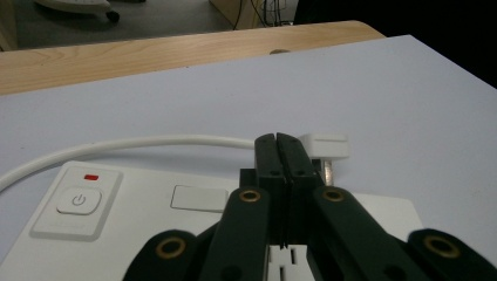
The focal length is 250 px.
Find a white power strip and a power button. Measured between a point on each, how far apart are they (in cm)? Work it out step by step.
White power strip: pixel (109, 205), depth ~ 12.7 cm
Power button: pixel (80, 198), depth ~ 12.4 cm
Offset across the image ~ 1.4 cm
Depth offset = 12.7 - 12.4 = 0.3 cm
Straight-line distance = sqrt(offset across the image**2 + depth offset**2) = sqrt(1.4**2 + 0.3**2) = 1.4 cm
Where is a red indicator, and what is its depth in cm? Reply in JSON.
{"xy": [88, 177], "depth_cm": 13.2}
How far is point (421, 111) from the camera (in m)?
0.285
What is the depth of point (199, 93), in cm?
23.5
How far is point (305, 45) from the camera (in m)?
0.383
